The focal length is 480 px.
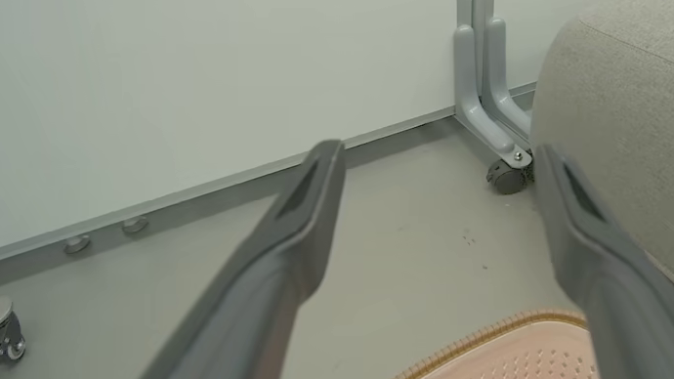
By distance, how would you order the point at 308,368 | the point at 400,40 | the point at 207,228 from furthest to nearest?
the point at 207,228
the point at 400,40
the point at 308,368

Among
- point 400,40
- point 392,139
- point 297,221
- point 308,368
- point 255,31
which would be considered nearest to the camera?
point 297,221

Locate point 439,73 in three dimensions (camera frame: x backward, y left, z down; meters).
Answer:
(-0.830, -0.180, -0.206)

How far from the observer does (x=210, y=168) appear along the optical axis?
79.9 centimetres

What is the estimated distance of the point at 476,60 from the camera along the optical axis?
833 millimetres

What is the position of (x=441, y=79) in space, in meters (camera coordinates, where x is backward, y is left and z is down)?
(-0.839, -0.186, -0.198)

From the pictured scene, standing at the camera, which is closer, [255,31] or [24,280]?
[255,31]

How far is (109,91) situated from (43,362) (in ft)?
1.17

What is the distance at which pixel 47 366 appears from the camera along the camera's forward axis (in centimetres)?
69.5

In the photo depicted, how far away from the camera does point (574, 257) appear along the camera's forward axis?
0.08m

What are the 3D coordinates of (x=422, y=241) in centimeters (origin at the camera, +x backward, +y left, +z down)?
(-74.0, -13.1, 8.0)

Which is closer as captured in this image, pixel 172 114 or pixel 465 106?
pixel 172 114

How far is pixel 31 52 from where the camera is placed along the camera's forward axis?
2.057ft

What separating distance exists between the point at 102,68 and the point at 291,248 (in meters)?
0.67

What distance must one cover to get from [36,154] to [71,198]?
8.2 cm

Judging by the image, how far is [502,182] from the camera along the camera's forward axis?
0.77 metres

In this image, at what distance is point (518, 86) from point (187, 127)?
1.997 ft

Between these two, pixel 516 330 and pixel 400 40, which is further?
pixel 400 40

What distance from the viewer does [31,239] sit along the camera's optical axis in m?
0.77

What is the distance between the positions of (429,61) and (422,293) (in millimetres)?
394

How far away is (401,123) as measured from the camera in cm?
86.7

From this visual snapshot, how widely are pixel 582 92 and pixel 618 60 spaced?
0.196ft

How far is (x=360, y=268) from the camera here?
2.377ft
